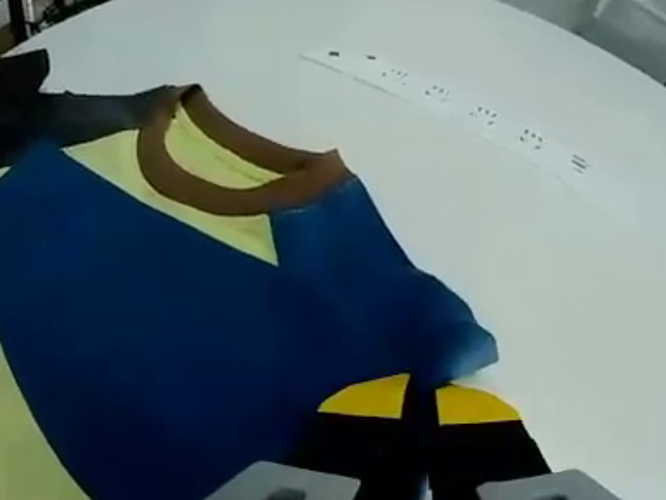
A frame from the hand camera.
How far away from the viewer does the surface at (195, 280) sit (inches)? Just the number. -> 5.3
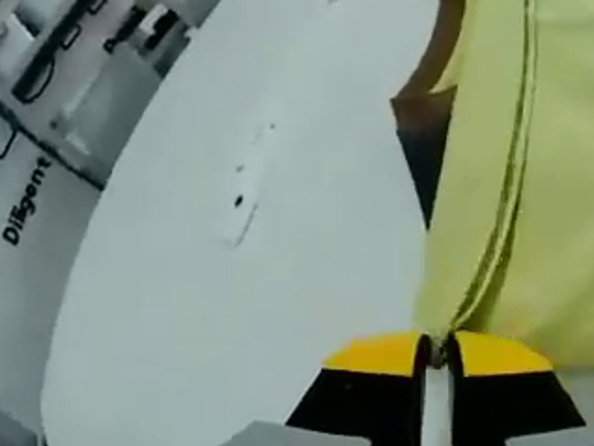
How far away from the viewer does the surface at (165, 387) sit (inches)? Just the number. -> 10.7
